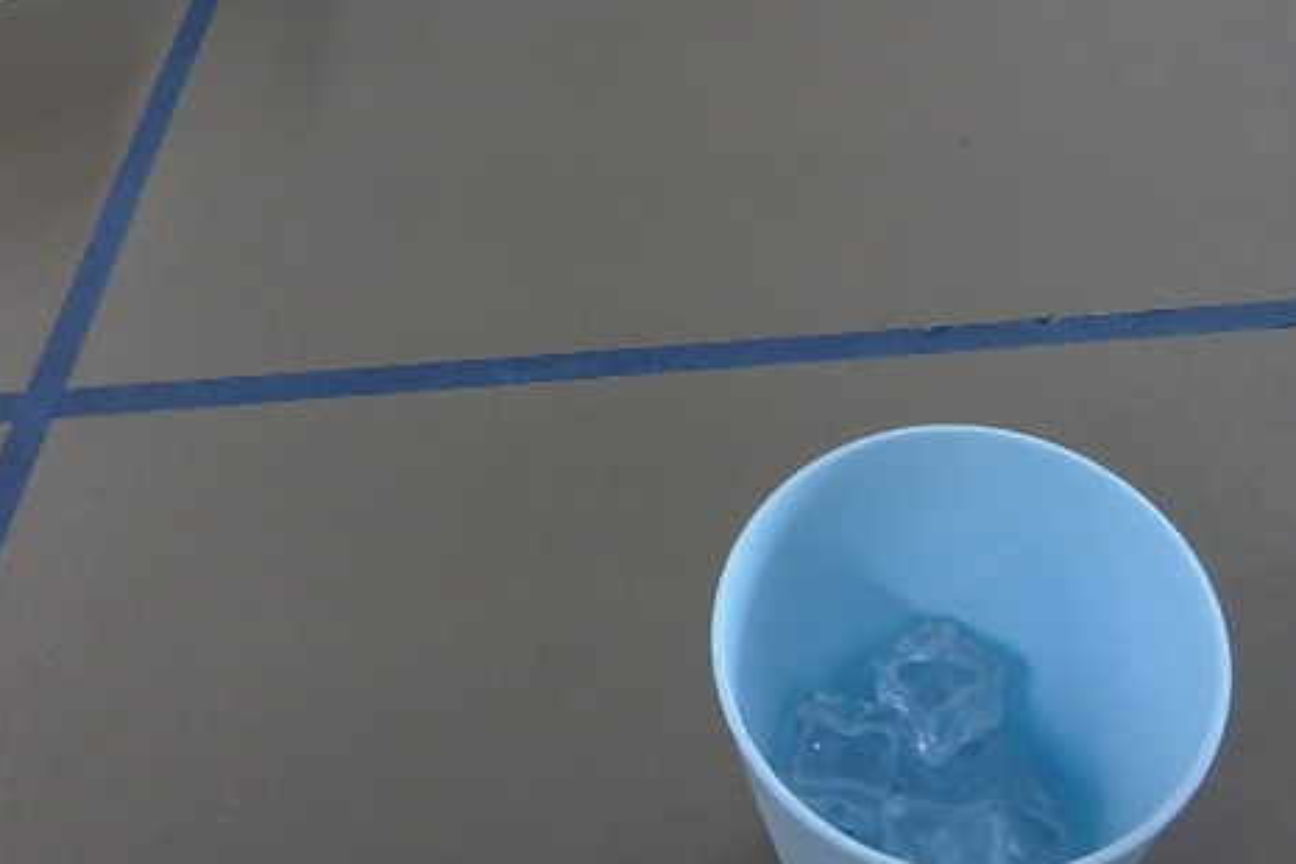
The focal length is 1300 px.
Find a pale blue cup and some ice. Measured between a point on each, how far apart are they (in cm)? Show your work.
Pale blue cup: pixel (993, 530), depth ≈ 23.5 cm
Ice: pixel (918, 770), depth ≈ 24.8 cm
Offset in the image plane ≈ 5.0 cm
Depth offset = 24.8 - 23.5 = 1.3 cm
Total distance = sqrt(offset in the image plane^2 + depth offset^2) = sqrt(5.0^2 + 1.3^2) = 5.2 cm
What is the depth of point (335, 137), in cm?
41.5
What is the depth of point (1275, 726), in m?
0.273
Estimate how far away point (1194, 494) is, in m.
0.315
